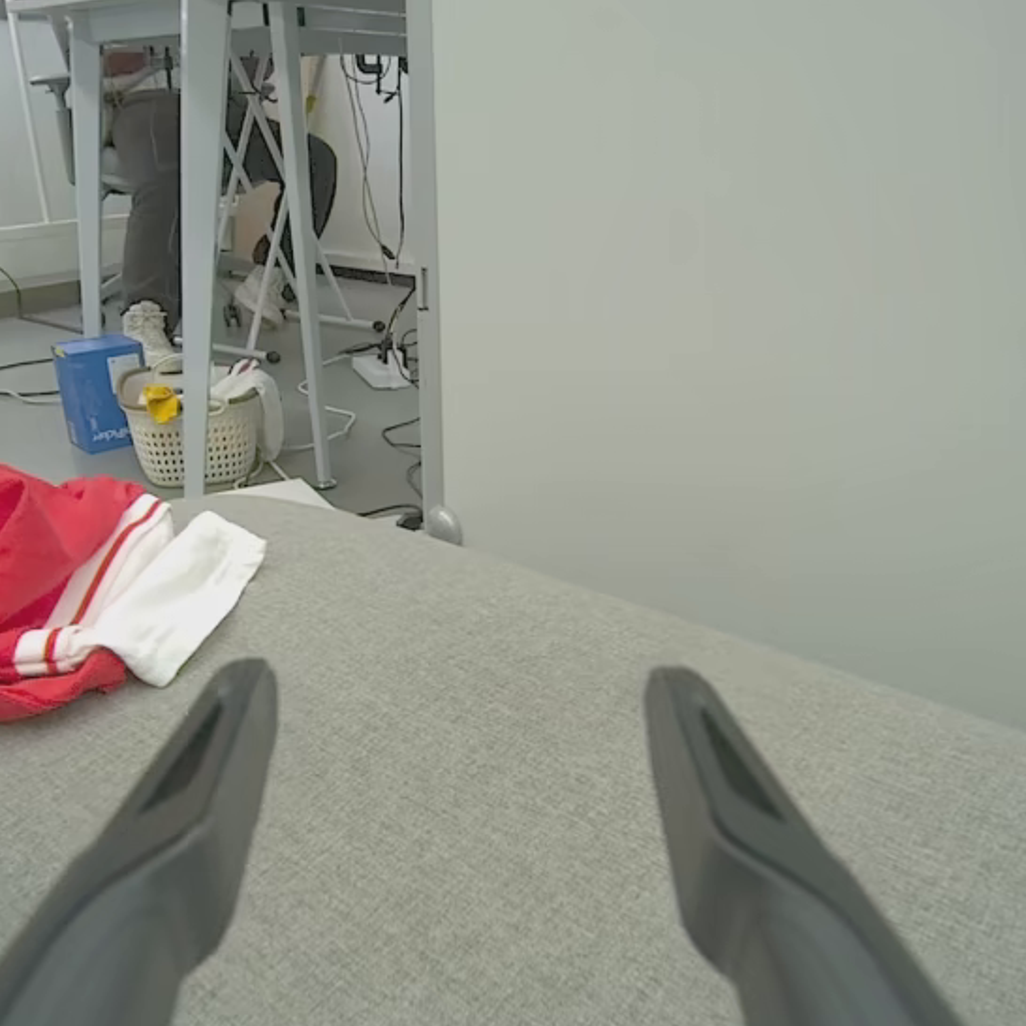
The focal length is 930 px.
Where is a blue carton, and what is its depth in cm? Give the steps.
Location: (98, 361)
Endpoints: (94, 336), (111, 450)
Span in pixels = √((111 − 94)² + (450 − 336)²) = 115 px
Physical span ≈ 19.2 cm
Distance = focal length × physical span / span in pixels = 930 × 19.2 / 115 = 155.3 cm
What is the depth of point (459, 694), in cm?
34.5
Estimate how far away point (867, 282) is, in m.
0.49
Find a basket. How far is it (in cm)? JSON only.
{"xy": [232, 442], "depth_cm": 144.2}
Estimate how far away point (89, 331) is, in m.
1.70
